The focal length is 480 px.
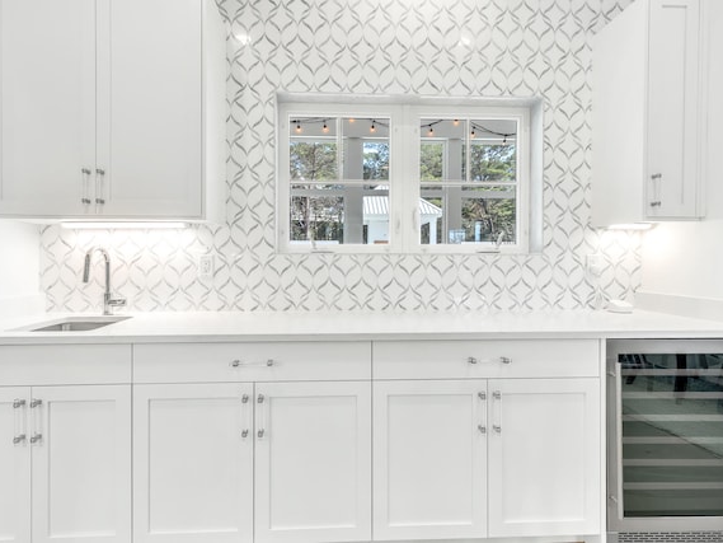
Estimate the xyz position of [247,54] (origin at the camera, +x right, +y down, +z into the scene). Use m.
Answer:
(-0.58, -1.10, 2.41)

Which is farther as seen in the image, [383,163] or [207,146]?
[383,163]

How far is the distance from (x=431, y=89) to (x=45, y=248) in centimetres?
211

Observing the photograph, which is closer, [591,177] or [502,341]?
[502,341]

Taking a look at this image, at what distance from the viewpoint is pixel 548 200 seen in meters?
2.56

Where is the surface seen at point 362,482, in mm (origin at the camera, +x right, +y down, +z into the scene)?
(4, 814, 1857)

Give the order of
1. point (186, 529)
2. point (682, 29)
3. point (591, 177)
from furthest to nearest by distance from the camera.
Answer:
point (591, 177)
point (682, 29)
point (186, 529)

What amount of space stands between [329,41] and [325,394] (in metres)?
1.75

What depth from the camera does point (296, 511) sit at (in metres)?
1.84

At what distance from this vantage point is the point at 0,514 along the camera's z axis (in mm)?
1735

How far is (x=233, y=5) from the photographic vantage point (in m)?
2.40

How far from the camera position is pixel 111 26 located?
197 cm

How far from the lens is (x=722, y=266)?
213 cm

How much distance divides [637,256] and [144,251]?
257 centimetres

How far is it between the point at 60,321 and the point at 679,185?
2882mm

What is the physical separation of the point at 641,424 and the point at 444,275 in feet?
3.51

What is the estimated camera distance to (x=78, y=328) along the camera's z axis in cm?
227

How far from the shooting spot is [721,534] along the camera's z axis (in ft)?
6.91

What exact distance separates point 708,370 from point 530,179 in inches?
48.2

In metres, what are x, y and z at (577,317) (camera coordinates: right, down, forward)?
(1.01, 0.21, 2.27)

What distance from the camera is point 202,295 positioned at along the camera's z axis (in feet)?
7.96

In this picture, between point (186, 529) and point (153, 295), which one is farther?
point (153, 295)

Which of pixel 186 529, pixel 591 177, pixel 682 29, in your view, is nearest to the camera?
pixel 186 529
